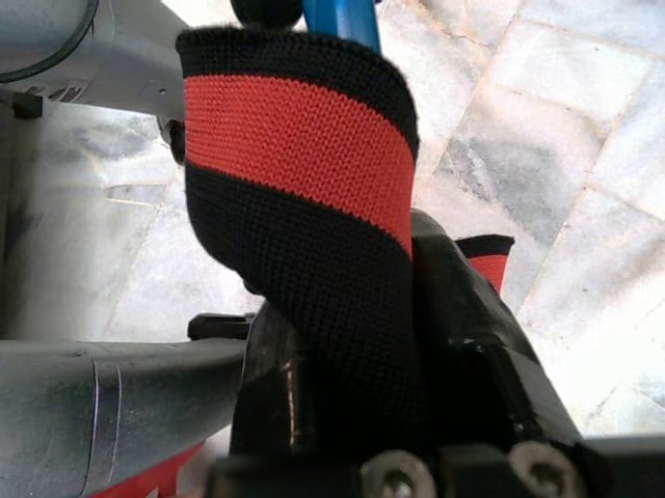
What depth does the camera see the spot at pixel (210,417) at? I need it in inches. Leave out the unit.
12.3
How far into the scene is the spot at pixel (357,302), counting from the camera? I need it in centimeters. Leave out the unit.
5.7
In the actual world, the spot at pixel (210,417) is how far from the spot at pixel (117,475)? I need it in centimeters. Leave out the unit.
7.2
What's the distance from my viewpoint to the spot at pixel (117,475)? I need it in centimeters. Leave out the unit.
25.2
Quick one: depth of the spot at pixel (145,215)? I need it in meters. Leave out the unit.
0.851
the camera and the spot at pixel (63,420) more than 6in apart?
Yep.
